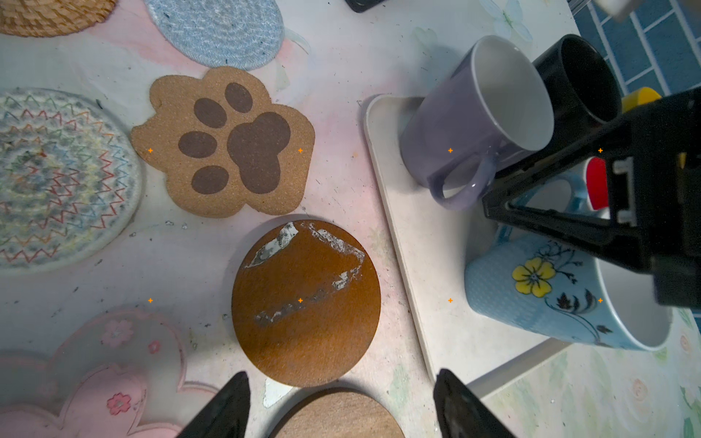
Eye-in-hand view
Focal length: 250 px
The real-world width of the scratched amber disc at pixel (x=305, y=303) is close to 11 centimeters.
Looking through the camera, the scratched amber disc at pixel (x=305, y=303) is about 18 centimeters away.
